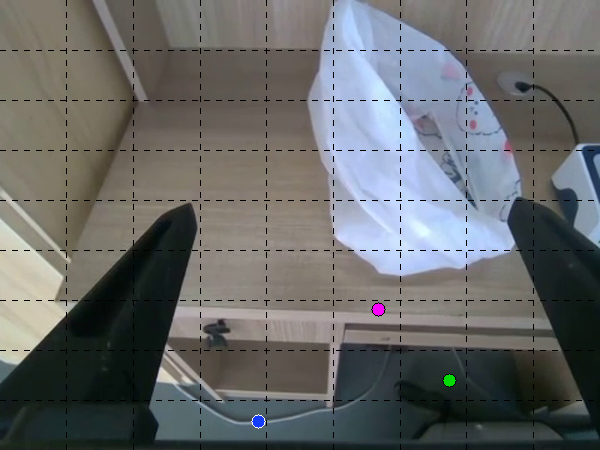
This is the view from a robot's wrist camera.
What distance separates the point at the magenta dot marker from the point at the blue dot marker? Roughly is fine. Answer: About 0.73 m apart.
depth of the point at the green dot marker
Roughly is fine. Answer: The camera is 1.07 m from the point at the green dot marker.
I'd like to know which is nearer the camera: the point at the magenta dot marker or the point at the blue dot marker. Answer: That's the point at the magenta dot marker.
